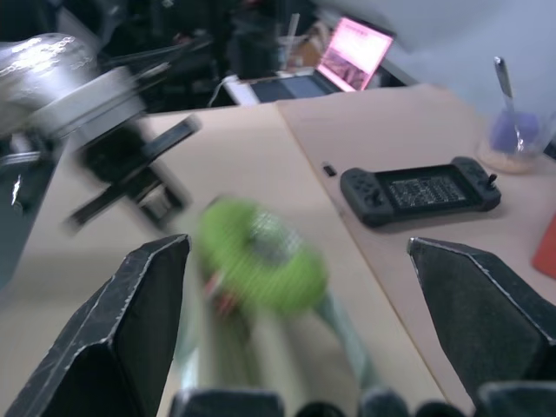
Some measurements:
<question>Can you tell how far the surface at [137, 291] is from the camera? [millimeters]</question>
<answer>65 millimeters.</answer>
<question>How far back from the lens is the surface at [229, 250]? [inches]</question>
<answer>7.8 inches.</answer>
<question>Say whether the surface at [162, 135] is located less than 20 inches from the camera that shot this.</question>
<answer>Yes.</answer>
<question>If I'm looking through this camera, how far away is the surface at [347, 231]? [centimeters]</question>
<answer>44.5 centimeters.</answer>
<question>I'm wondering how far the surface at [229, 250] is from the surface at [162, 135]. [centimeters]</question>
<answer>10.9 centimeters.</answer>
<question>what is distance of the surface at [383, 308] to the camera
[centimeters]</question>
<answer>35.7 centimeters.</answer>
